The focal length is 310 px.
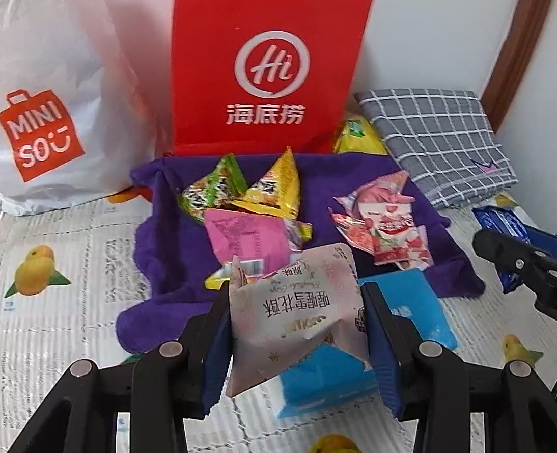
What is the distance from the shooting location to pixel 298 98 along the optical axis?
14.11 inches

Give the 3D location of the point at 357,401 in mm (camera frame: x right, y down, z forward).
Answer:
(64, 149, 230)

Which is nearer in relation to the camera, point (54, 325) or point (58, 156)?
point (54, 325)

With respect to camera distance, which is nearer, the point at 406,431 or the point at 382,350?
the point at 382,350

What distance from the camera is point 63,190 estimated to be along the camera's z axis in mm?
306

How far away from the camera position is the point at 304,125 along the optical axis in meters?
0.39

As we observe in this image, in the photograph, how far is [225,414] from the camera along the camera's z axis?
21.2 centimetres

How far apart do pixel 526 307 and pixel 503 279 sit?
26.8cm

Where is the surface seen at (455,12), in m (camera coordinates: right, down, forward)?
(0.332, -0.407, 0.423)

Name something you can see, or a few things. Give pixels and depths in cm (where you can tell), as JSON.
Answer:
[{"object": "pale pink snack packet", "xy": [300, 310], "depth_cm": 10.4}, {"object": "white Miniso plastic bag", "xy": [30, 85]}, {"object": "blue tissue pack", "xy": [412, 315]}, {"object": "red paper bag", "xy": [265, 60], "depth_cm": 31.0}, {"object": "purple towel", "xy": [163, 259], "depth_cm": 26.8}]

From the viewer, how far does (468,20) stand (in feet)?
1.44

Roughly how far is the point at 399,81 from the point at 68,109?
0.53 meters

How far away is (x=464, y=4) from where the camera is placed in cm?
41.2

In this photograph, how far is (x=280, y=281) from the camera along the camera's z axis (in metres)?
0.11

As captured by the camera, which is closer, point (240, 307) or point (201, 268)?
point (240, 307)

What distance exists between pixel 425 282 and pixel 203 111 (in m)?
0.30

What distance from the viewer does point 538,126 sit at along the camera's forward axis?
501mm

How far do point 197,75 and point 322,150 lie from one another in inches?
8.12
